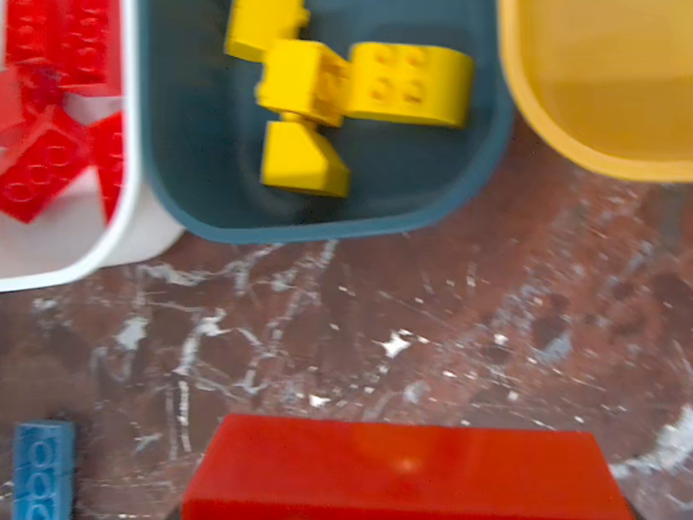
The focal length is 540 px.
Q: The point at (294, 400) is how far from the camera in inches? Number only.
A: 11.5
Q: The point at (17, 38) is how far from the camera in inches? Number only.
A: 12.9
Q: The red lego at (396, 488) is how far from the camera in inches? Number only.
A: 3.0
Q: The point at (274, 33) is how far from the camera in inches? Number only.
A: 10.7
Q: The point at (37, 426) is how far from the camera in inches? Number only.
A: 13.1
Q: The point at (260, 125) is how far from the camera in inches? Number only.
A: 11.6
Q: Between the point at (379, 227) and the point at (466, 414), what's closest to the camera?
A: point at (379, 227)
Q: distance from the point at (294, 400) to the red lego at (396, 488) in inches? Number only.
A: 8.7
